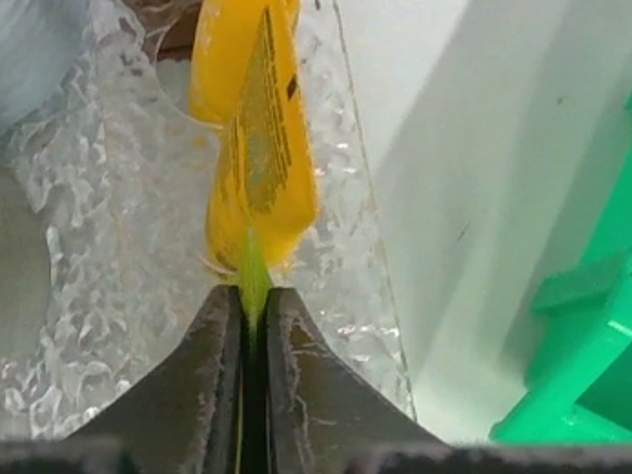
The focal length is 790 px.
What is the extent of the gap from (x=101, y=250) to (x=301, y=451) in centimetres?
22.3

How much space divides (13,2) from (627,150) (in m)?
0.232

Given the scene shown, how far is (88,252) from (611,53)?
22.1cm

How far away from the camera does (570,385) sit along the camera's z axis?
233 mm

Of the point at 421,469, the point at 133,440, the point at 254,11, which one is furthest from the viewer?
the point at 254,11

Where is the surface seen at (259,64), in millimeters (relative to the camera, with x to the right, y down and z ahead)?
(-11, -34, 154)

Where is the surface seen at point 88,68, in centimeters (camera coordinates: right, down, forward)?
(-8.9, -6.6, 29.8)

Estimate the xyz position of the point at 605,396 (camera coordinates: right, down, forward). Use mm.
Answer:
(104, 57, 290)

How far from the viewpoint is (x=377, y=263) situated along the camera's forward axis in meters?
0.232

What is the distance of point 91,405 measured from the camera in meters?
0.274

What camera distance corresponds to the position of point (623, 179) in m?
0.299

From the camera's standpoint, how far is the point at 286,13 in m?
0.136

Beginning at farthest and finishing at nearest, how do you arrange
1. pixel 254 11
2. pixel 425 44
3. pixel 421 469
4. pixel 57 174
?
pixel 425 44
pixel 57 174
pixel 254 11
pixel 421 469

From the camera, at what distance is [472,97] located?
311 mm

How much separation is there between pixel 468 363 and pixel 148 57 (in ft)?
0.514

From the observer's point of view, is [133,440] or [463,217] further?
[463,217]

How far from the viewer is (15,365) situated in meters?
0.266

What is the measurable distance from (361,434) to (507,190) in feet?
0.775

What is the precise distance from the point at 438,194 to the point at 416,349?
2.33 inches

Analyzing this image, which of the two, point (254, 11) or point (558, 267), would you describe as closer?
point (254, 11)

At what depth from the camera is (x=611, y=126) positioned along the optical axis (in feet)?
1.030

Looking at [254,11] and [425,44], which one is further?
[425,44]

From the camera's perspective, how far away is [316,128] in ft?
0.763
